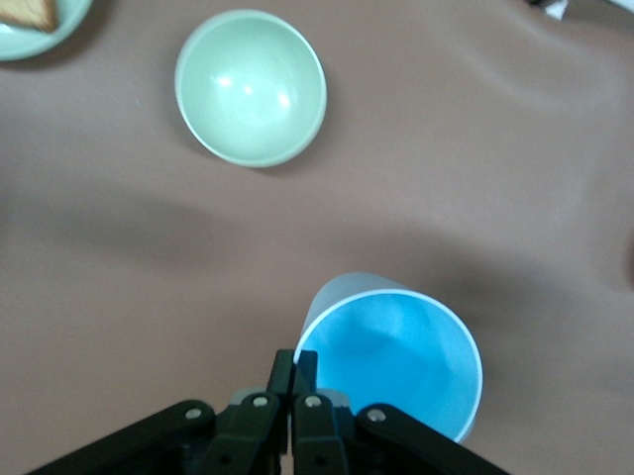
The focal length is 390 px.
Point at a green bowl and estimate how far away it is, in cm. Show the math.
Pixel: (250, 74)
Edge pixels: (175, 88), (325, 88)
Size in the image = 325 - 175 = 150 px
True size ≈ 13.5 cm
Depth = focal length × true size / size in the image = 390 × 13.5 / 150 = 35.1 cm
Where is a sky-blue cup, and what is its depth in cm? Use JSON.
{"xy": [392, 346], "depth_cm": 21.7}
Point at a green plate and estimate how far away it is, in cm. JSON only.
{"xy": [21, 44], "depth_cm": 35.3}
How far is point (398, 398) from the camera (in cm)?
18.7
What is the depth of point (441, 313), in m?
0.16
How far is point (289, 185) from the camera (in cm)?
42.4
